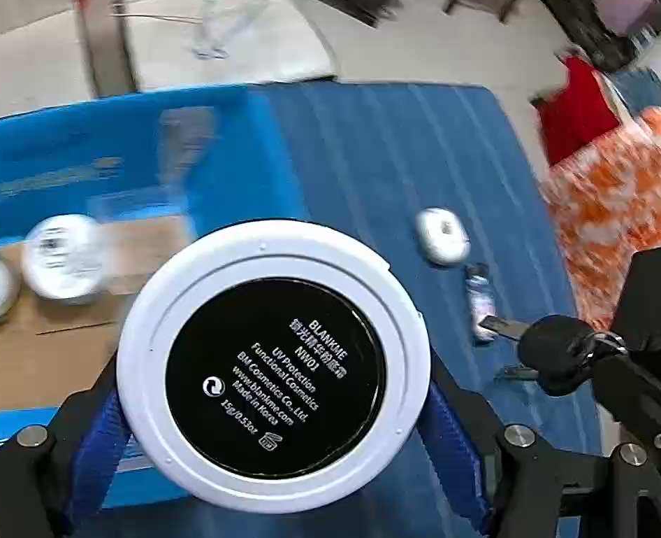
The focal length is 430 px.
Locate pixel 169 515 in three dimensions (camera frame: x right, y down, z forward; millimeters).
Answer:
(-121, 202, 285)

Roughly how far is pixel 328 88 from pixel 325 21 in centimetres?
128.1

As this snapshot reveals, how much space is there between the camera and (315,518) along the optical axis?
318 millimetres

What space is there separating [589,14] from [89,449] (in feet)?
10.564

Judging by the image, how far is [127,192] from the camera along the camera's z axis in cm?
31.5

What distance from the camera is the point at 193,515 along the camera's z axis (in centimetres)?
29.1

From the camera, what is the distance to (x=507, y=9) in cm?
176.1

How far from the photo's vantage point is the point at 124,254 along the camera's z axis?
32.6 cm

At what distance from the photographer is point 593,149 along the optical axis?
707 mm

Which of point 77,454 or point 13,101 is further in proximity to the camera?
point 13,101

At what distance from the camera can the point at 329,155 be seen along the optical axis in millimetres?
416

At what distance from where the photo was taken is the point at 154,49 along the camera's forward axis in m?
0.733

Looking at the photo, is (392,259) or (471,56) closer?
(392,259)

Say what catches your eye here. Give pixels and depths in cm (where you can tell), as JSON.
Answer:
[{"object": "blue striped cloth", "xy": [409, 177], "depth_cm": 43.8}, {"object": "open blue cardboard box", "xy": [75, 171], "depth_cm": 27.7}, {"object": "white round jar", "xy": [63, 257], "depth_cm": 27.8}, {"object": "black fob", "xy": [553, 353]}, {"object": "small white rounded case", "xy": [441, 236], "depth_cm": 40.6}]

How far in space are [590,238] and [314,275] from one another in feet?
2.884

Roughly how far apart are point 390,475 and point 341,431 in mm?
298

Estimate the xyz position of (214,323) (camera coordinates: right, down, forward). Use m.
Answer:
(-0.024, 0.012, 0.087)

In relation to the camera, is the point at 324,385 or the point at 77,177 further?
the point at 77,177
